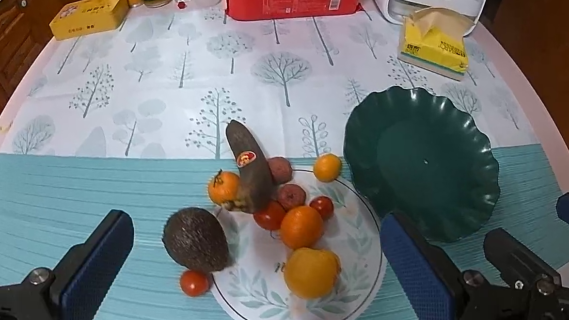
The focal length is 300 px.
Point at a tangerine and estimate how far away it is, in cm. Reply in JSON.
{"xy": [302, 228], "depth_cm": 27.7}
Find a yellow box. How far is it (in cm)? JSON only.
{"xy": [100, 14], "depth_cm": 55.4}
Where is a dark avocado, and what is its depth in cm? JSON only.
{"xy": [194, 237], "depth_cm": 25.7}
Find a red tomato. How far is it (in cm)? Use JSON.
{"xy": [194, 283], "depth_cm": 25.8}
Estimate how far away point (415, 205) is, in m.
0.316
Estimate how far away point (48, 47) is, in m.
0.568
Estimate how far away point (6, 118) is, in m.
0.432
